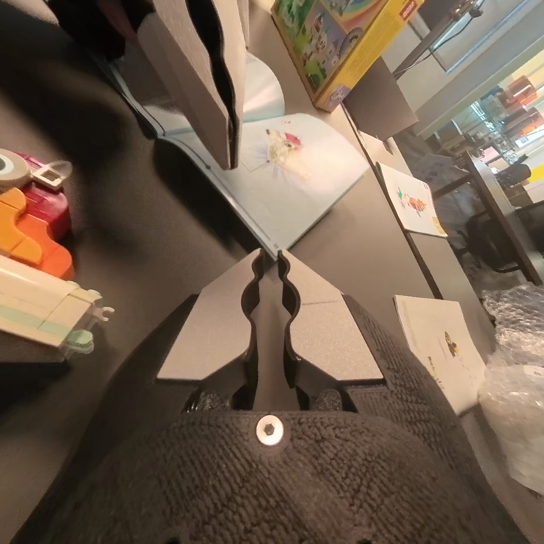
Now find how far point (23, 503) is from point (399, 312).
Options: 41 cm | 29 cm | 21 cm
29 cm
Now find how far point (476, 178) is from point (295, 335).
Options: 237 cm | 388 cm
237 cm
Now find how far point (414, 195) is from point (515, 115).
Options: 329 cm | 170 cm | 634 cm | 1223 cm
634 cm
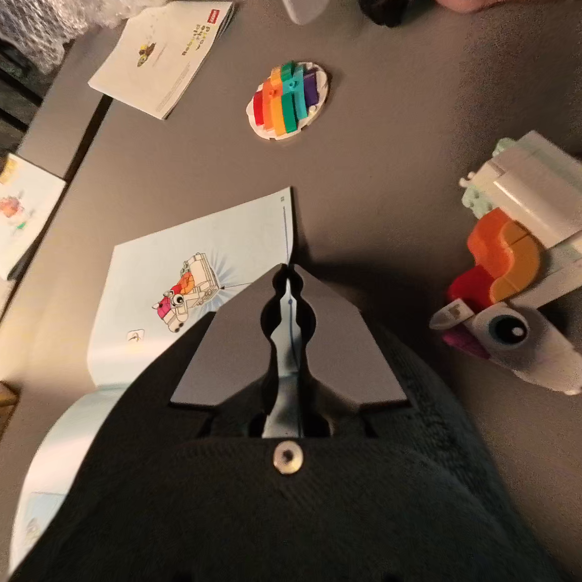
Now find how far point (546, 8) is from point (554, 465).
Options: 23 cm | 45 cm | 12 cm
23 cm
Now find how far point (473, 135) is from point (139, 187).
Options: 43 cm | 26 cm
26 cm
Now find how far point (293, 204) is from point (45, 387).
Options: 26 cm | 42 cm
26 cm
